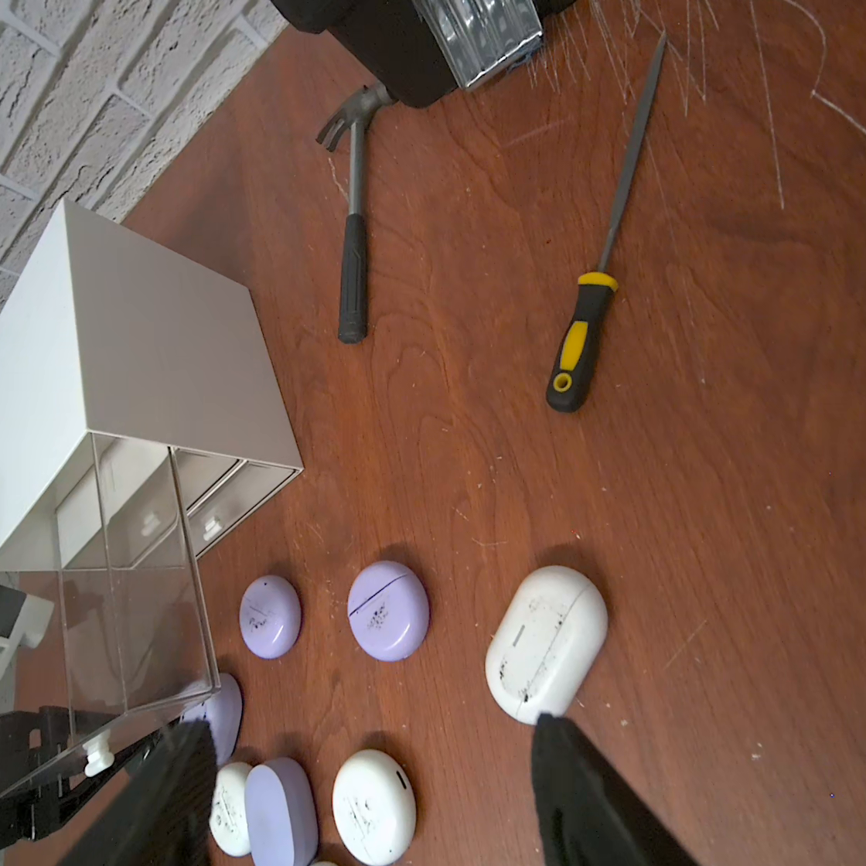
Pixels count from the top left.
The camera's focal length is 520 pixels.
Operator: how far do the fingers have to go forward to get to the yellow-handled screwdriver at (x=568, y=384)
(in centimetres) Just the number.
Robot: 16.6
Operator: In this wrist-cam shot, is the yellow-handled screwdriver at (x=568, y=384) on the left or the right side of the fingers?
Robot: right
